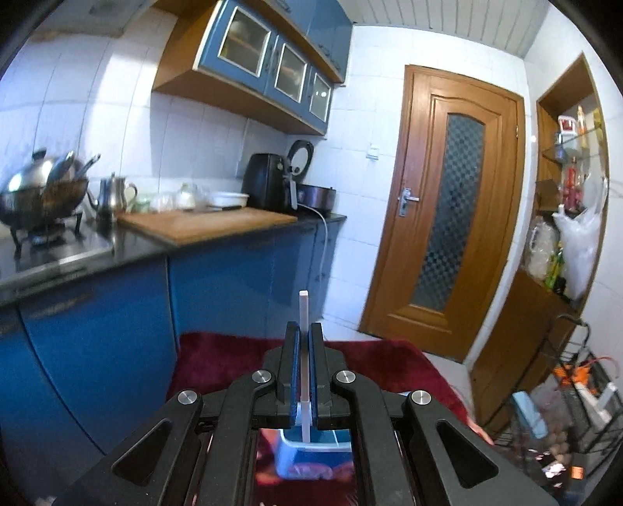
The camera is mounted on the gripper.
Q1. Which is further off, the point at (x=164, y=151) or the point at (x=193, y=269)?
a. the point at (x=193, y=269)
b. the point at (x=164, y=151)
A1. b.

Q2. Which is further off, the point at (x=120, y=226) or the point at (x=381, y=279)?
a. the point at (x=120, y=226)
b. the point at (x=381, y=279)
A2. b.

Q3. Which is further off, the point at (x=448, y=354) or the point at (x=120, y=329)?
a. the point at (x=448, y=354)
b. the point at (x=120, y=329)
A3. a.

Q4. Find the distance between the point at (x=149, y=101) and the camera.
a. 13.1 inches
b. 25.3 inches
A4. b.

Q5. Distance, the point at (x=381, y=279) to the point at (x=120, y=329)?
a. 98.5 inches
b. 57.0 inches
A5. b.

